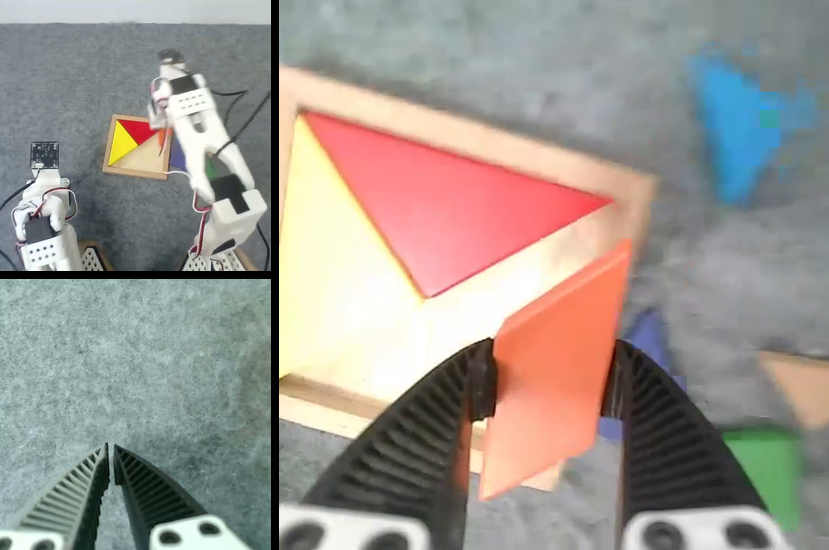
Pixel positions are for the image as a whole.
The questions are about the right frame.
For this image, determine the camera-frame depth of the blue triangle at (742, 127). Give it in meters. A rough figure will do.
0.15

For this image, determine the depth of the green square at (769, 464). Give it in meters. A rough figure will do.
0.19

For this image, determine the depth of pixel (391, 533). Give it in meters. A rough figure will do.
0.07

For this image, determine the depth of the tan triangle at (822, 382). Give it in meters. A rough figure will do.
0.18

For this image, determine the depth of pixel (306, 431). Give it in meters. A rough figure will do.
0.21

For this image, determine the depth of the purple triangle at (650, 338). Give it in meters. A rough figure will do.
0.18

